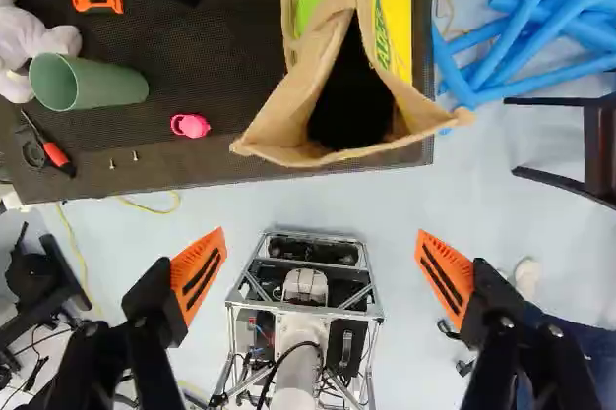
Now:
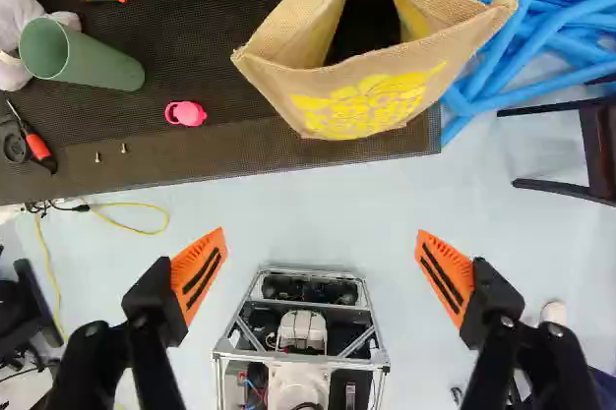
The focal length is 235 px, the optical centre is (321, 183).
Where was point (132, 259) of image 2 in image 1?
[148, 235]
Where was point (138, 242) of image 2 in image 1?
[152, 220]
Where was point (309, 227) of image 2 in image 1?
[311, 209]
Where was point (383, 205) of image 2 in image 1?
[383, 190]
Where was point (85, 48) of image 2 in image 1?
[90, 77]
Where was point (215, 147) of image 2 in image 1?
[220, 157]
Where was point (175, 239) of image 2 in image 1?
[187, 218]
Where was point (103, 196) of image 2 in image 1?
hidden
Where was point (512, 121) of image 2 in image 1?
[519, 108]
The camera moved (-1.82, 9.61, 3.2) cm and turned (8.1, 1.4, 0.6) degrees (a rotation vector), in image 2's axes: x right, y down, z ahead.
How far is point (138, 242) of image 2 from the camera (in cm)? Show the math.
Match in image 1: (152, 220)
Lens distortion: small
Corrected for the turn = (152, 220) rotated by (-8.1, -1.4, -0.6) degrees = (138, 258)
Disparity in y = 258 - 242 = 16 px
Pixels from centre = 258 - 183 = 75 px
Depth = (focal length · move down - pixels from centre · move ahead) / disparity = (235 · 9.61 - 75 · 3.2) / 16 = (2258.35 - 240) / 16 = 2018.35 / 16 = 126.1 cm
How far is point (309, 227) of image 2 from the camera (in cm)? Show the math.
Match in image 1: (311, 209)
Lens distortion: small
Corrected for the turn = (311, 209) rotated by (-8.1, -1.4, -0.6) degrees = (305, 244)
Disparity in y = 244 - 227 = 17 px
Pixels from centre = 244 - 183 = 61 px
Depth = (focal length · move down - pixels from centre · move ahead) / disparity = (235 · 9.61 - 61 · 3.2) / 17 = (2258.35 - 195.2) / 17 = 2063.15 / 17 = 121.4 cm
